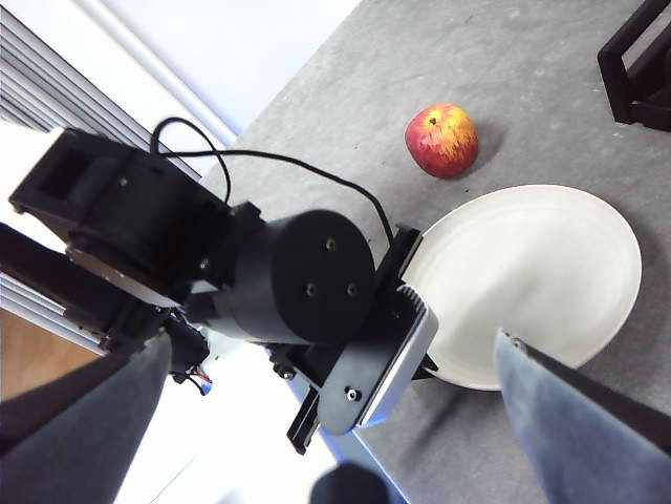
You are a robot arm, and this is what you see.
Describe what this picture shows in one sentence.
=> A black and grey robot arm with a gripper reaches over a grey tabletop that holds a round dish and a piece of fruit.
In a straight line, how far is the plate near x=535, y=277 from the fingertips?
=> 12.2 inches
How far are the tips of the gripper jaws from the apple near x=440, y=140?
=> 15.1 inches
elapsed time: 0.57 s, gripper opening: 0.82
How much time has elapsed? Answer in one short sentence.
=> The elapsed time is 0.57 s.
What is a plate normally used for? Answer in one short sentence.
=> It is normally used for holding or serving food.
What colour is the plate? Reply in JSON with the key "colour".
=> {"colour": "white"}
